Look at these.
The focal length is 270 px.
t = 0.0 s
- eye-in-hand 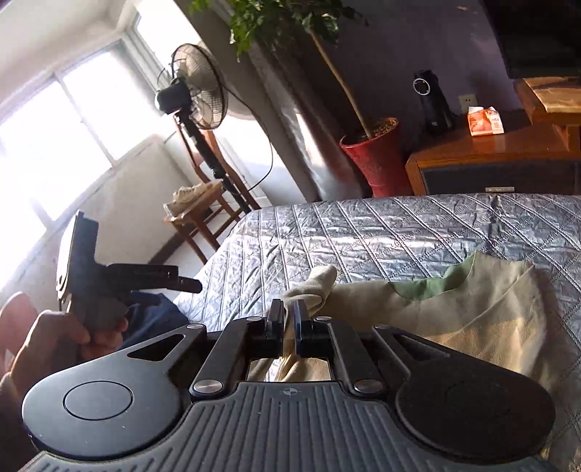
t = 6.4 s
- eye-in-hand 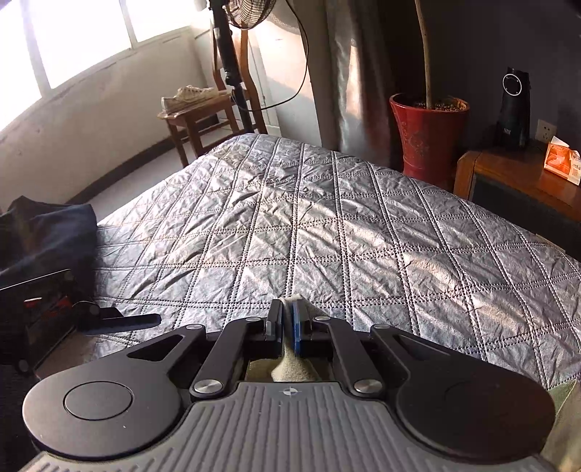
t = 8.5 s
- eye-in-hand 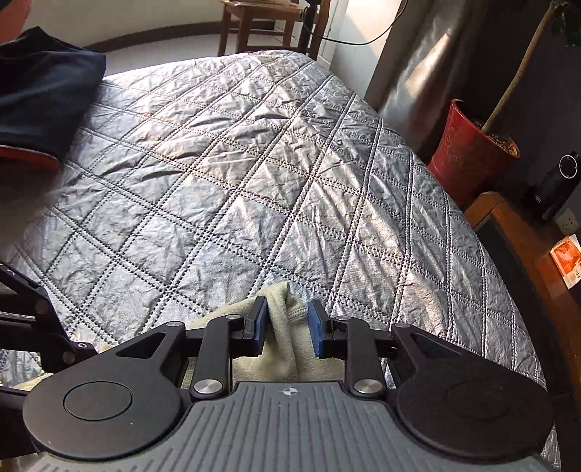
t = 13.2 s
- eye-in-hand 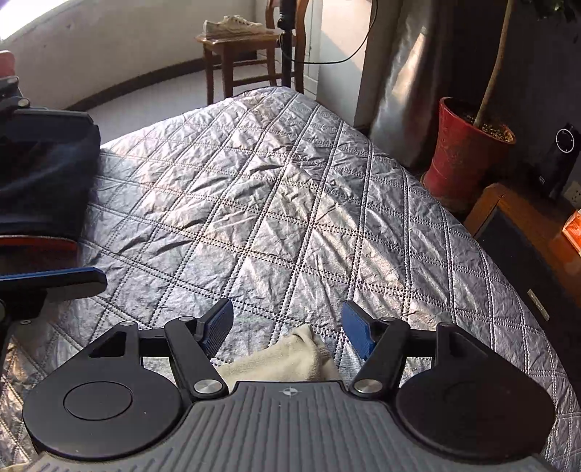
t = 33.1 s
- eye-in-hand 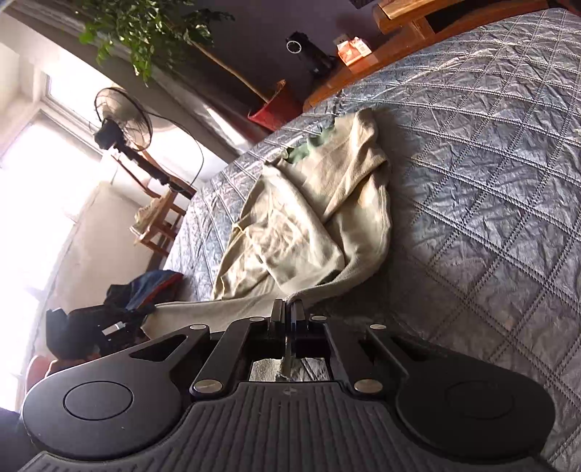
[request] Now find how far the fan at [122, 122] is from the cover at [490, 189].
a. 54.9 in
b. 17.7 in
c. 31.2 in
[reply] a
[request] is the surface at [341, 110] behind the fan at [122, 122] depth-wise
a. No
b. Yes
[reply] a
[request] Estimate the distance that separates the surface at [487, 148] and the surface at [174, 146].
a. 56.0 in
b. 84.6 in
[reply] a
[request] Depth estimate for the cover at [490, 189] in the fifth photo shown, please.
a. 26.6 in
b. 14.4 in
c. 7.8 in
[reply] c
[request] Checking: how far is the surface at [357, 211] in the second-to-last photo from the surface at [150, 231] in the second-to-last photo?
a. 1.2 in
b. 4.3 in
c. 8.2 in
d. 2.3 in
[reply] c
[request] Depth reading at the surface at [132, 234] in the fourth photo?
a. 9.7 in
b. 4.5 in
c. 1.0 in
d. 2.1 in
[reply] a
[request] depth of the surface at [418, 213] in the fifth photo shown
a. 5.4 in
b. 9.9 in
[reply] b
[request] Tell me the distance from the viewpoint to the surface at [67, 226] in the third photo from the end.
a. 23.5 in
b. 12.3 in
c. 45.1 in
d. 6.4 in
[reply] d
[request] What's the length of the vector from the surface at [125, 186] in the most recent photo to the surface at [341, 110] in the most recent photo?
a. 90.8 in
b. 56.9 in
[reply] a
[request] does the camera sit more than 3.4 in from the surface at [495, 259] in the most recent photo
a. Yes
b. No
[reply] a
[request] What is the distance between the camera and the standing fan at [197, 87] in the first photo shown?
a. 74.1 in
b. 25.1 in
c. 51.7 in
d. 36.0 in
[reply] d
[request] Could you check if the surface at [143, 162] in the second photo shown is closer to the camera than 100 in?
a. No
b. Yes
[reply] b
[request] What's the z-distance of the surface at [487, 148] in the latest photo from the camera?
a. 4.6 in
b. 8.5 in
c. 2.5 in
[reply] b
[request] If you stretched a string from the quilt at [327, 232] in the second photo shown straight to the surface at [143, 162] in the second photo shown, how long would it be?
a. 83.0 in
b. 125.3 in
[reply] a
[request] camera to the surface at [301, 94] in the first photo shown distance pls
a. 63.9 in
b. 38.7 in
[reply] b
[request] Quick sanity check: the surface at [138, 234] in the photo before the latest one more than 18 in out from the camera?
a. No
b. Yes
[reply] a
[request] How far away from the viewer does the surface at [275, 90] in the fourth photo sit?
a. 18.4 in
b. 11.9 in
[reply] a
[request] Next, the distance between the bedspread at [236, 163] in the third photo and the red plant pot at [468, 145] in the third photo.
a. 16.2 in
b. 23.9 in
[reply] b
